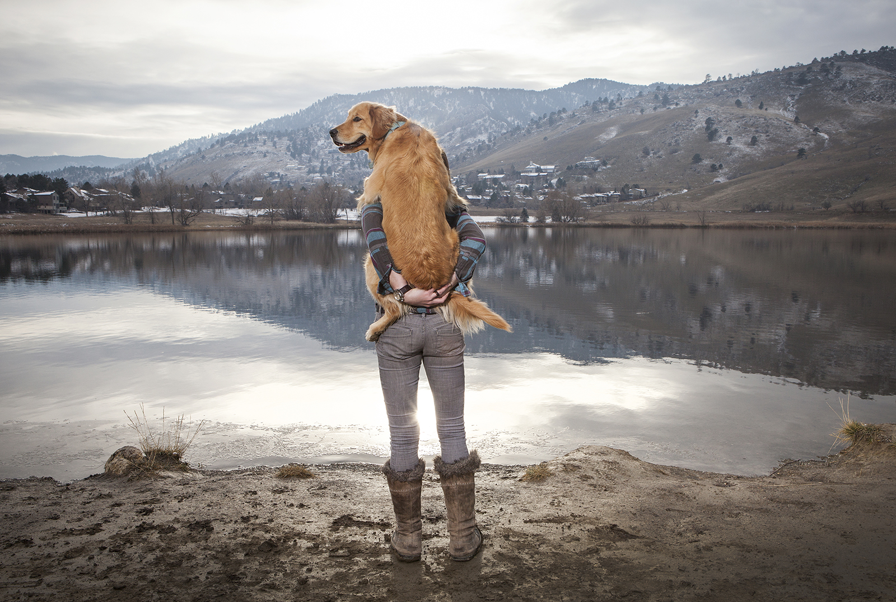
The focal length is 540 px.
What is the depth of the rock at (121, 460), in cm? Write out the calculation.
Edge pixels: (108, 474), (138, 448)
Actual size ≈ 37.3 cm
Size in pixels = sqrt((138 - 108)^2 + (474 - 448)^2) = 40 px
Distance = focal length * actual size / size in pixels = 540 * 37.3 / 40 = 503.6 cm
